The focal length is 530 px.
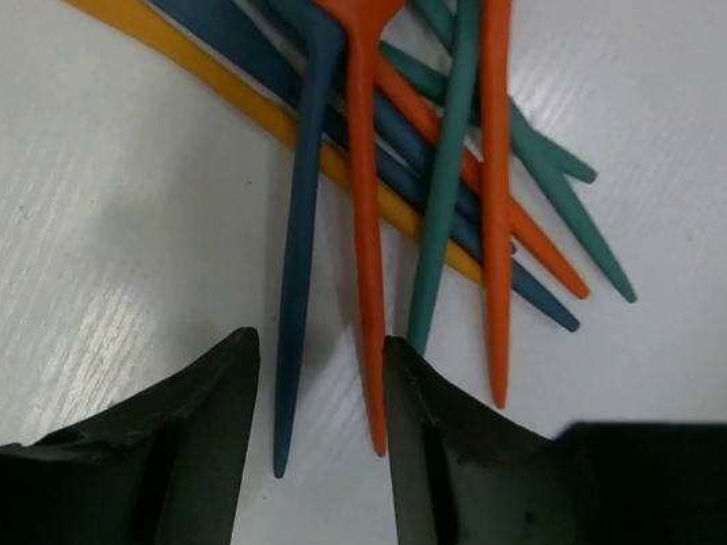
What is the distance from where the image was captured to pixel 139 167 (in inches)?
5.79

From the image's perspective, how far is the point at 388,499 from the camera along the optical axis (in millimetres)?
186

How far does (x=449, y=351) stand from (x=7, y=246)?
13.8cm

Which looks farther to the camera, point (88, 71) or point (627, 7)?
point (627, 7)

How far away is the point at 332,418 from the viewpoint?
175 millimetres

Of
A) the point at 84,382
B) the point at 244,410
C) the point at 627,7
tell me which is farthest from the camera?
the point at 627,7

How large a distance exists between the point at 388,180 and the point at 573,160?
0.06 metres

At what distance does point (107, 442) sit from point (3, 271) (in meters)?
0.10

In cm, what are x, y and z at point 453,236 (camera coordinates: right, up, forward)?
(2.9, 1.1, 17.2)

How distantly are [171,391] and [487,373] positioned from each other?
4.78 inches

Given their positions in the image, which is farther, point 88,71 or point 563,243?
point 563,243

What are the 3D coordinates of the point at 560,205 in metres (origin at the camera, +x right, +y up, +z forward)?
(0.066, 0.022, 0.181)

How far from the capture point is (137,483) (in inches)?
2.51

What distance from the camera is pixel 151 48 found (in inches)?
5.63

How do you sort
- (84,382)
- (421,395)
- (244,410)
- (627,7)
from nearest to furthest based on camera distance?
(421,395), (244,410), (84,382), (627,7)

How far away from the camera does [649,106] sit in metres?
0.19

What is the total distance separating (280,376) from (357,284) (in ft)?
0.12

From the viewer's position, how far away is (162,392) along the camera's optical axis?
9.6 cm

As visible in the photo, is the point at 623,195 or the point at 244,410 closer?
the point at 244,410

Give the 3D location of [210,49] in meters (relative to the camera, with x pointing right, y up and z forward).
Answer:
(-0.042, 0.062, 0.147)

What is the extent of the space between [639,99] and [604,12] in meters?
0.03

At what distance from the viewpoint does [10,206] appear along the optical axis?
14.0cm

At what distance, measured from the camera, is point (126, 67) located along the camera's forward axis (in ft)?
0.47
